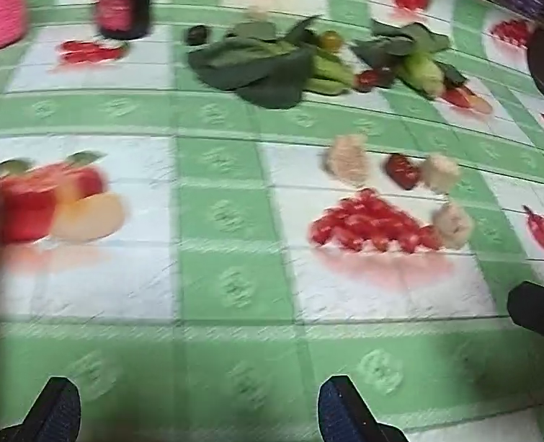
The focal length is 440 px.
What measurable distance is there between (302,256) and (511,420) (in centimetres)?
15.1

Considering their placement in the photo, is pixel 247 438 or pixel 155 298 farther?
pixel 155 298

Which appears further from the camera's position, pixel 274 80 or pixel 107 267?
pixel 274 80

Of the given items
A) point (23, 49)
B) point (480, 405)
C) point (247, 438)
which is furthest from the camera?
point (23, 49)

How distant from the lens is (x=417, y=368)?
20.9 centimetres

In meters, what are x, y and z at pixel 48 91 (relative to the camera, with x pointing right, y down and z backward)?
(-0.169, -0.106, -0.305)

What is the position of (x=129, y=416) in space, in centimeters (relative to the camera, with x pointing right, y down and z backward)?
(-5.7, 7.9, -16.2)

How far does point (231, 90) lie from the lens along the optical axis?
34.6 centimetres

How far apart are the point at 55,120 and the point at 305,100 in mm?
197

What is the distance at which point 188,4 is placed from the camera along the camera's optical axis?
0.47 meters

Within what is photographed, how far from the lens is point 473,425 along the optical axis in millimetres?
193

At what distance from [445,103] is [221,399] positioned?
38.3 cm

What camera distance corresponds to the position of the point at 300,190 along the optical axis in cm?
27.9

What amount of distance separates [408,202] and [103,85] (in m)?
0.24

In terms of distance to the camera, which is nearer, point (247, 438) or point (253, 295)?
point (247, 438)

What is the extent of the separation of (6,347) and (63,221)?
0.08 m

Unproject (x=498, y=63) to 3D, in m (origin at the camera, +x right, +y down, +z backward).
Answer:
(0.349, -0.241, -0.582)

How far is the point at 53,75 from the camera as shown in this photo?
0.32 m

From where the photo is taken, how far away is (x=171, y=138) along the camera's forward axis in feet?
0.95

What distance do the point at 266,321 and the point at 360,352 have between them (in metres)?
0.05

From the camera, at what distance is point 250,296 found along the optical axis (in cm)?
21.7

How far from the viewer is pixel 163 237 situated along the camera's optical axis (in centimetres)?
23.0

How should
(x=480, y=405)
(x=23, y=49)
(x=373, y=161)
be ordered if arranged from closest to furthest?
(x=480, y=405)
(x=373, y=161)
(x=23, y=49)
